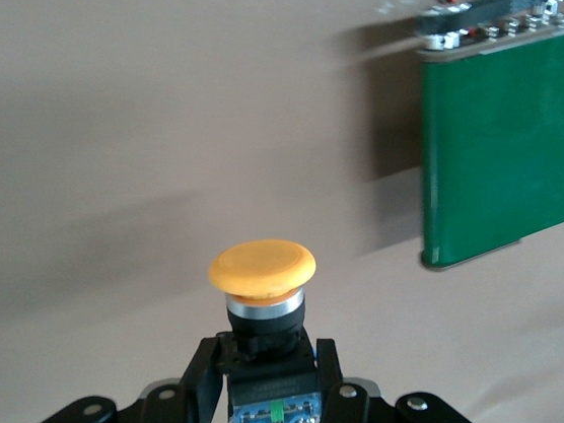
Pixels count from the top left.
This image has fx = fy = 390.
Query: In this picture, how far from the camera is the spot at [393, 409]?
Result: around 11.2 centimetres
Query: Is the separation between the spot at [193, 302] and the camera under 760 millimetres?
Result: yes
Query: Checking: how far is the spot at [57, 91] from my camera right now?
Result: around 23.1 centimetres
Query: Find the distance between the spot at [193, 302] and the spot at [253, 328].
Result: around 19.9 centimetres
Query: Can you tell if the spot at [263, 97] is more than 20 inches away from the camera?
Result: no
